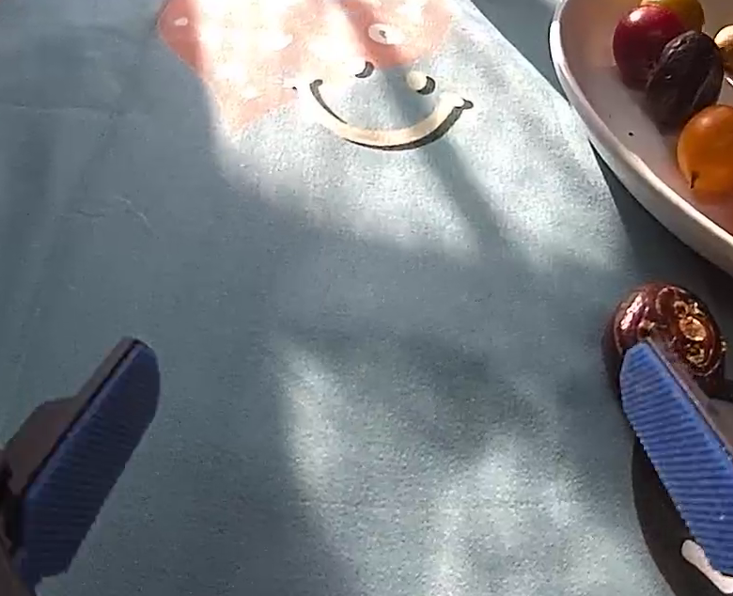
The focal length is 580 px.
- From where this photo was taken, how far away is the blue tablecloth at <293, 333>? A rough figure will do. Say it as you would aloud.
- one hundred eighty-two millimetres
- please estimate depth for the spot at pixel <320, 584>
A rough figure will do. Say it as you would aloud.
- one hundred forty-one millimetres
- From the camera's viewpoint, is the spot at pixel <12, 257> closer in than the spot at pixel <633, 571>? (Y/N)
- N
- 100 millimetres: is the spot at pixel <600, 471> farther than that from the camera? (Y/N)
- Y
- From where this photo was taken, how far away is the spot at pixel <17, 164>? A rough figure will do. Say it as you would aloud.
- two hundred fourteen millimetres
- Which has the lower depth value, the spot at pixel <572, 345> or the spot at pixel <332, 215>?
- the spot at pixel <572, 345>
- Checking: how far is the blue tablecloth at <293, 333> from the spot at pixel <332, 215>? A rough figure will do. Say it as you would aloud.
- fifty millimetres
